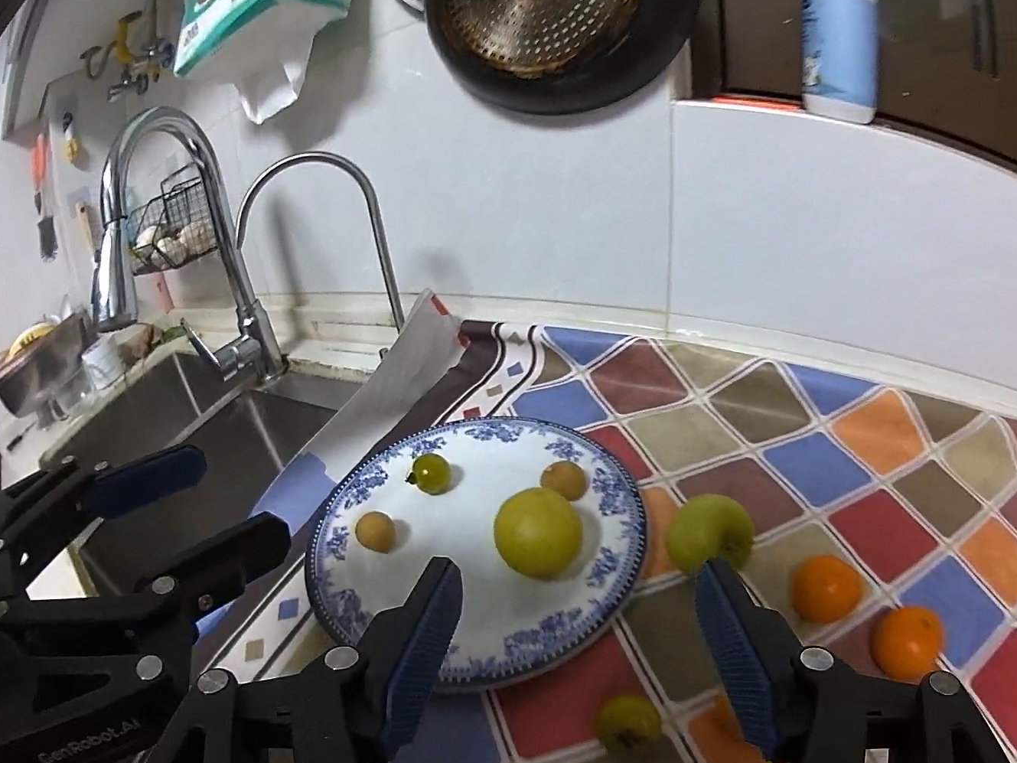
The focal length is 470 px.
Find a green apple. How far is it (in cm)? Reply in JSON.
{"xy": [708, 529], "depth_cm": 23.7}
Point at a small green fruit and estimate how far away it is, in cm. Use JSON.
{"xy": [627, 723], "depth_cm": 17.3}
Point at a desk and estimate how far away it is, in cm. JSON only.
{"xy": [917, 463], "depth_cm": 31.9}
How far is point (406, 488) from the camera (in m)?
0.323
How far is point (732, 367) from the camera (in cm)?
37.6
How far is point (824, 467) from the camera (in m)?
0.325
